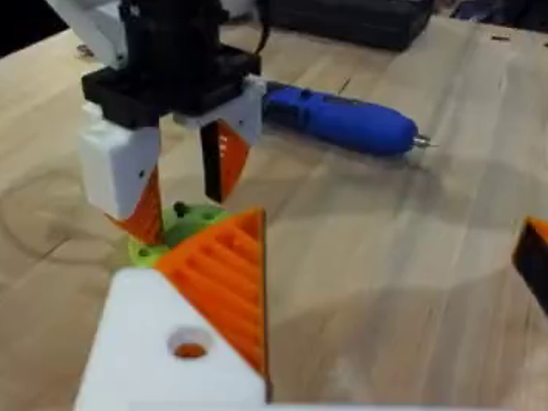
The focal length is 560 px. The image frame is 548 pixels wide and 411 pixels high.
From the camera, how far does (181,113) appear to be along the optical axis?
33.6 cm

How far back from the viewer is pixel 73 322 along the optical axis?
14.52 inches

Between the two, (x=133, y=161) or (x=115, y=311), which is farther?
(x=133, y=161)

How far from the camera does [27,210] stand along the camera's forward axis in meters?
0.462

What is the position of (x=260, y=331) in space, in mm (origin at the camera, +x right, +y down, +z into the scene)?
(-4, 33, 147)

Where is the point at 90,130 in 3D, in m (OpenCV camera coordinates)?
(-0.113, -0.046, 0.342)

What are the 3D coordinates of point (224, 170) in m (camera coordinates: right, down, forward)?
(-0.036, -0.026, 0.411)

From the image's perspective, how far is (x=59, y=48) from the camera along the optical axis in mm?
753

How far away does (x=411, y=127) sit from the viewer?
533 mm

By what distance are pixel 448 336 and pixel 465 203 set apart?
0.161m

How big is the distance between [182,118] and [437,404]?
0.229 m

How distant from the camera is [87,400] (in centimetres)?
11.6

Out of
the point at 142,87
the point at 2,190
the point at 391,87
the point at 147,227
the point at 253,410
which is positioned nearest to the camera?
the point at 253,410

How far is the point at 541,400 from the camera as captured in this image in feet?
1.107

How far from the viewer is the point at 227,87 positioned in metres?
0.350

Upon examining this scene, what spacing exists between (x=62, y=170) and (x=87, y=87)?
0.202 metres

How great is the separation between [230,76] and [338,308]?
6.77 inches

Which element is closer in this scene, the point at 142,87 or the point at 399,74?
the point at 142,87

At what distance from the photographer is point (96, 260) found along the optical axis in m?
0.417

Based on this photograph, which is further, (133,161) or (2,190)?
(2,190)

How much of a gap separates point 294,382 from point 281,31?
62.3cm

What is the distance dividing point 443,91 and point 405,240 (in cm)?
30.4

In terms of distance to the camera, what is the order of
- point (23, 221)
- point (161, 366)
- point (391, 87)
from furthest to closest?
point (391, 87) → point (23, 221) → point (161, 366)
